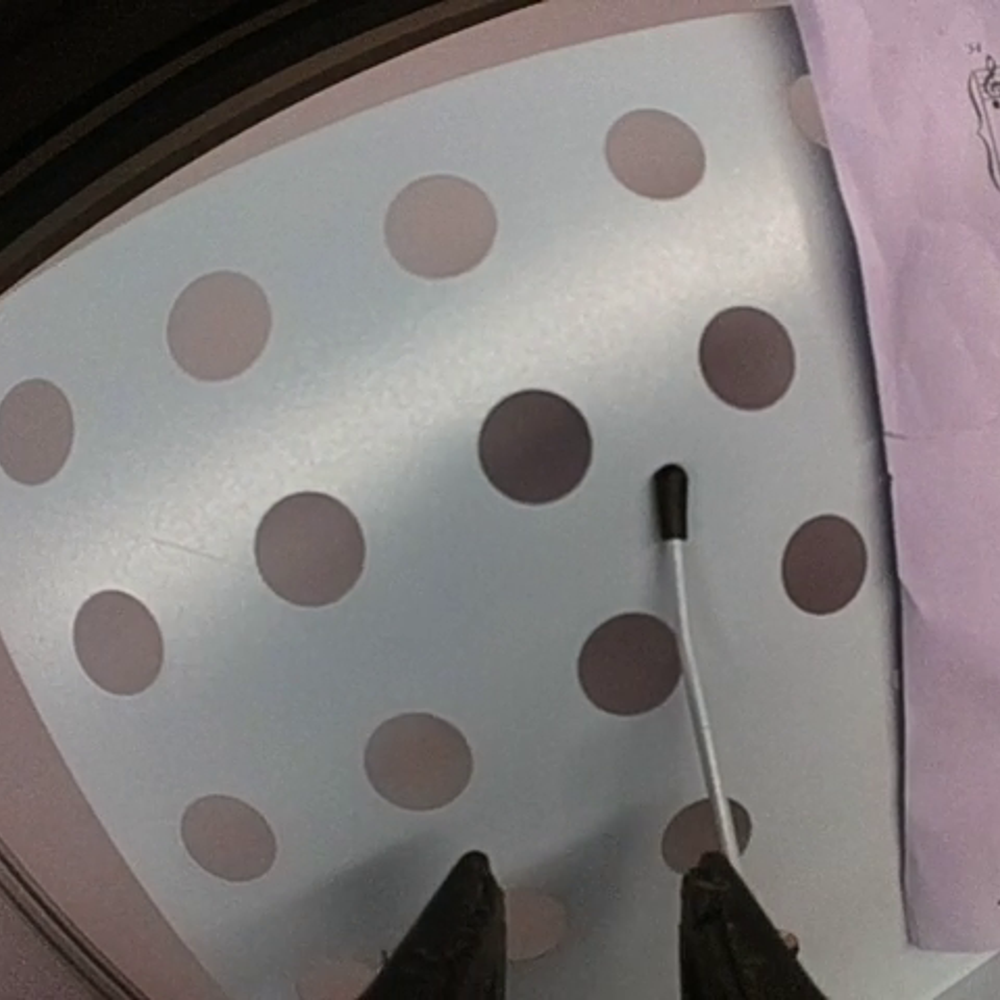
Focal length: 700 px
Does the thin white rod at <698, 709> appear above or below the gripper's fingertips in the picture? Above.
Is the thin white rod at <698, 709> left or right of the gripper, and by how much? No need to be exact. Right by 2 centimetres.
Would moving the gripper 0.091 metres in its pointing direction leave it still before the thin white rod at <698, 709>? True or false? False.
